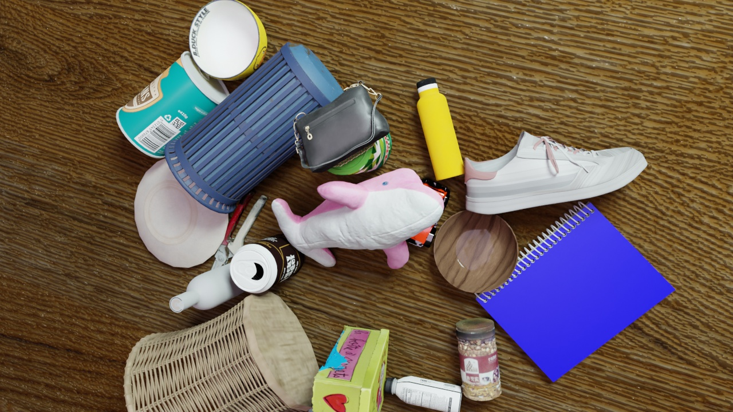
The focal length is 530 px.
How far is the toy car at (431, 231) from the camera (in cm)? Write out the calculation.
Edge pixels: (436, 181), (420, 247)
True span ≈ 9.9 cm
Apparent span = √((436 − 420)² + (247 − 181)²) = 68 px
Depth = focal length × true span ÷ apparent span = 530 × 9.9 ÷ 68 = 77.2 cm
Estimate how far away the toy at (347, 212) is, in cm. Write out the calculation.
Edge pixels: (280, 230), (443, 200)
True span ≈ 23.6 cm
Apparent span = √((443 − 280)² + (230 − 200)²) = 166 px
Depth = focal length × true span ÷ apparent span = 530 × 23.6 ÷ 166 = 75.3 cm
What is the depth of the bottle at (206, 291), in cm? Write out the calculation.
Edge pixels: (170, 308), (231, 278)
True span ≈ 10.2 cm
Apparent span = √((231 − 170)² + (308 − 278)²) = 68 px
Depth = focal length × true span ÷ apparent span = 530 × 10.2 ÷ 68 = 79.5 cm
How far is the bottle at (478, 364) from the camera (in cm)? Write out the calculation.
Edge pixels: (474, 317), (483, 400)
True span ≈ 12.2 cm
Apparent span = √((483 − 474)² + (400 − 317)²) = 83 px
Depth = focal length × true span ÷ apparent span = 530 × 12.2 ÷ 83 = 77.9 cm
